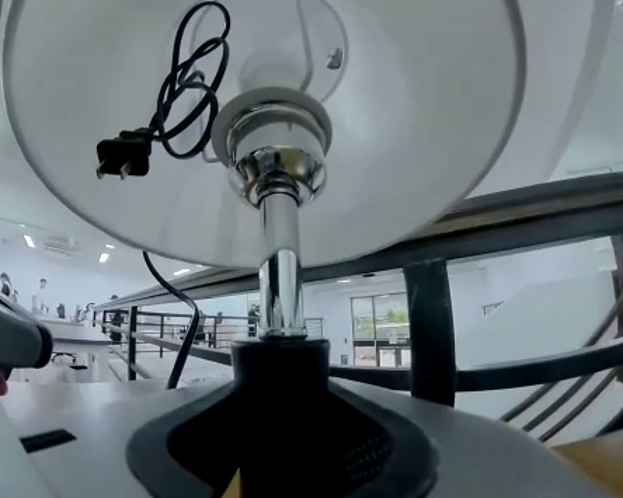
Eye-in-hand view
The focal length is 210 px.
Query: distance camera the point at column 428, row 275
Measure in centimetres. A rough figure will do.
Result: I'd say 26 cm.
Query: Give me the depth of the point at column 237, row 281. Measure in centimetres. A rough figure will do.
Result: Estimated at 45 cm.
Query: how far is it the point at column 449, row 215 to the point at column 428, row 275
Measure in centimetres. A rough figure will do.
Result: It's about 9 cm.
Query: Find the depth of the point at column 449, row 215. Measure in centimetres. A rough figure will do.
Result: The point at column 449, row 215 sits about 26 cm away.
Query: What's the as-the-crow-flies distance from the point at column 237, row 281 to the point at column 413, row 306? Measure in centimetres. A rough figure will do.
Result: My estimate is 36 cm.
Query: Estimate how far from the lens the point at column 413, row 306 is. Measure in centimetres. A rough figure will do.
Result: Depth: 26 cm.
